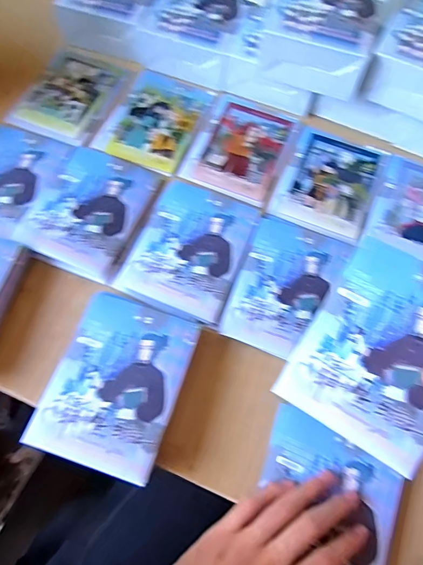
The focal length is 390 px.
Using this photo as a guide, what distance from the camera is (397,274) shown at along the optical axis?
11.62 inches

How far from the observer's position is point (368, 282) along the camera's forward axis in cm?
29.9

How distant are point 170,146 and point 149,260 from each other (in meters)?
0.158

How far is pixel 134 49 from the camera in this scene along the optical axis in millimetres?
494

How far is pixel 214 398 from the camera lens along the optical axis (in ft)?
1.215

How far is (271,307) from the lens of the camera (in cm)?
39.1

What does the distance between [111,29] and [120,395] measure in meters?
0.435

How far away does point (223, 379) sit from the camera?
376 mm

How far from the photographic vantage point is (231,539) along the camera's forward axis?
0.304 metres

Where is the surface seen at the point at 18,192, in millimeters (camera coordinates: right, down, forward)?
(-219, -102, 440)

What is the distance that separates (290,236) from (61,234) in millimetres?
246

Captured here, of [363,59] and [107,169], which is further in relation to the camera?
[107,169]

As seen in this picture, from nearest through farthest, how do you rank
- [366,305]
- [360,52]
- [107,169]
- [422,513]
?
[366,305] → [422,513] → [360,52] → [107,169]

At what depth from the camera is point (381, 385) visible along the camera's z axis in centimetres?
28.3

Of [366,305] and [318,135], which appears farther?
[318,135]

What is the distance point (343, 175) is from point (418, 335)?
24.3cm

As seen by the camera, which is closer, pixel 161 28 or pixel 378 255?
pixel 378 255

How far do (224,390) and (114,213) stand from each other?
221mm

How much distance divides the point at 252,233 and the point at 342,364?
0.185 metres

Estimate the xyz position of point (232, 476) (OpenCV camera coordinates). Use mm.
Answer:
(19, 172, 345)

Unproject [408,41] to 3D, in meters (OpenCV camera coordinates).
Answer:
(0.200, -0.244, 0.395)

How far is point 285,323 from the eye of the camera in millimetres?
382

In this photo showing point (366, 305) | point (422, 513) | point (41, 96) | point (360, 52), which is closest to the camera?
point (366, 305)
